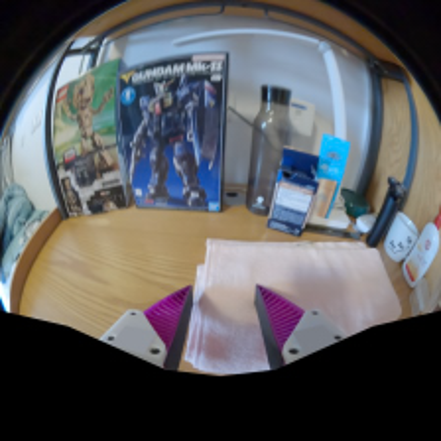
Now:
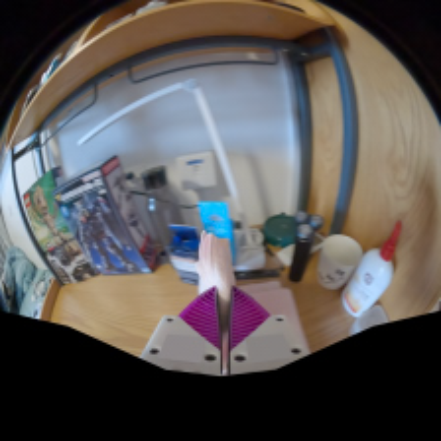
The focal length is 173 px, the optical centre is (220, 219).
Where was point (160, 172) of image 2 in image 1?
[285, 90]
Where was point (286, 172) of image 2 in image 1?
[357, 152]
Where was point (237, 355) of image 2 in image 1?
on the gripper
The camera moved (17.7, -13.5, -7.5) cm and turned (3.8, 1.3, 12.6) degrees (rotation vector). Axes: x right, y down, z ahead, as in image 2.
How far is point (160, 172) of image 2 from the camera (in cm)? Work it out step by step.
Same point in image 1: (285, 90)
Lens distortion: too large to triangulate
Depth by eye ≈ 31.0 cm
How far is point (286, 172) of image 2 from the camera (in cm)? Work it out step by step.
Same point in image 1: (357, 152)
Lens distortion: too large to triangulate
Depth by eye ≈ 48.7 cm
